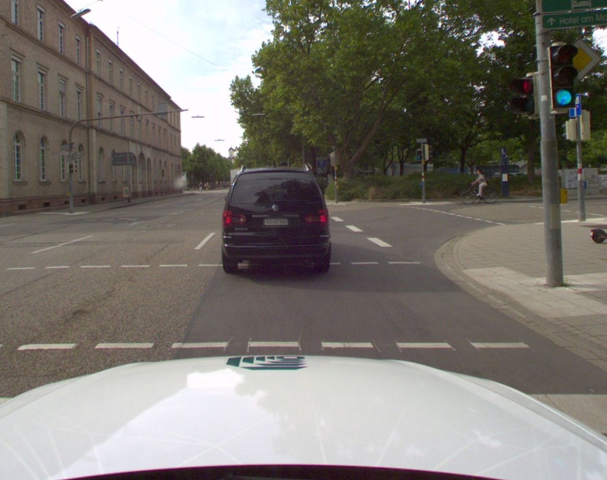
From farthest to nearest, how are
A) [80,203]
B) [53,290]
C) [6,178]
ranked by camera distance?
[80,203] → [6,178] → [53,290]

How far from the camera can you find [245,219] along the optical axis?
6.95 m

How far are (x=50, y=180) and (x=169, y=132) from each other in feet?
133

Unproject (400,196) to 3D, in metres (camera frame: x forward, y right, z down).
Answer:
(28.81, 5.56, -2.64)

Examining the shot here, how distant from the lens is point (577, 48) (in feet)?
21.1

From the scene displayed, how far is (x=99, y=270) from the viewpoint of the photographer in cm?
803

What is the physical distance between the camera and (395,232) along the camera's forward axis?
13106mm

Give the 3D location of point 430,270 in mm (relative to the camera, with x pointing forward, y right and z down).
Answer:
(8072, 1989, 441)

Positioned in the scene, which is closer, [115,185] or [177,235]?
[177,235]

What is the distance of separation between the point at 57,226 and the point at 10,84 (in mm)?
11994

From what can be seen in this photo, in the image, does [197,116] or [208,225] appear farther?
[197,116]

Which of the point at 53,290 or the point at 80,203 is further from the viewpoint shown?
the point at 80,203

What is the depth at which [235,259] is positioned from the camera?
700 cm

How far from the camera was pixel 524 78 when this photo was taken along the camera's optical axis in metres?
6.76

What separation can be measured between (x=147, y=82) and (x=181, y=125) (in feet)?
80.5

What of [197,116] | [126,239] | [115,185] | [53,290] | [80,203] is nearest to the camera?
[53,290]

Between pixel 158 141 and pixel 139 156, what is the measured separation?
10.0 metres

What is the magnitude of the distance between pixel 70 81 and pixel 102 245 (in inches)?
1008

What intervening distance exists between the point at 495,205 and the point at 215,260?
16866mm

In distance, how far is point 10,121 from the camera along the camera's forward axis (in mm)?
23270

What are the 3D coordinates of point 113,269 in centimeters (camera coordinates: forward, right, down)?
(812, -331, 49)

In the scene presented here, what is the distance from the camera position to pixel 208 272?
788 cm

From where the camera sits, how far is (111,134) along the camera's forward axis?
128 feet
